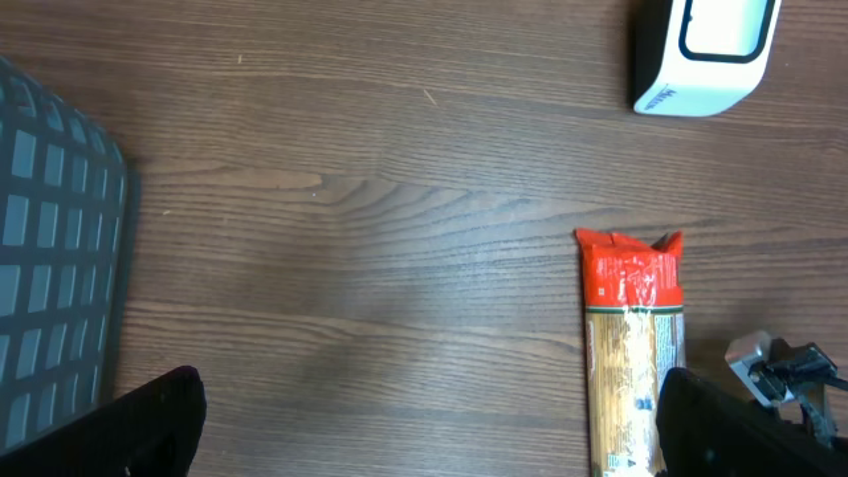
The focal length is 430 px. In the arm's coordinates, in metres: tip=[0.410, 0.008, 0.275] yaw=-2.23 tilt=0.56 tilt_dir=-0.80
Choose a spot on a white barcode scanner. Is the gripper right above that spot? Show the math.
White barcode scanner: at (702, 37)
Going straight down, the gripper lands at: (396, 310)
Gap right in the image ≈ 0.243 m
Gap up in the image ≈ 0.224 m
Image right, in the arm's axes = (cos(yaw), sin(yaw)) = (cos(-2.23), sin(-2.23)) = (-0.612, -0.790)
Image up, in the arm's axes = (-sin(yaw), cos(yaw)) = (0.790, -0.612)
Move = gap right × image right + gap up × image up = 0.243 × (-0.612, -0.790) + 0.224 × (0.790, -0.612) = (0.028, -0.329) m
Goal = tip + move = (0.410, 0.008) + (0.028, -0.329) = (0.438, -0.321) m
Length of the move = √(0.028² + (-0.329)²) = 0.330 m
Lined up (within 0.02 m)? 0.330 ≥ 0.02, so no
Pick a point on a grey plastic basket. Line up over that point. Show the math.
Grey plastic basket: at (66, 186)
Going straight down, the gripper lands at: (396, 310)
Gap right in the image ≈ -0.214 m
Gap up in the image ≈ 0.083 m
Image right, in the arm's axes = (cos(yaw), sin(yaw)) = (cos(-2.23), sin(-2.23)) = (-0.612, -0.790)
Image up, in the arm's axes = (-sin(yaw), cos(yaw)) = (0.790, -0.612)
Move = gap right × image right + gap up × image up = -0.214 × (-0.612, -0.790) + 0.083 × (0.790, -0.612) = (0.197, 0.118) m
Goal = tip + move = (0.410, 0.008) + (0.197, 0.118) = (0.607, 0.126) m
Length of the move = √(0.197² + 0.118²) = 0.230 m
Lined up before moving (within 0.02 m)? 0.230 ≥ 0.02, so no
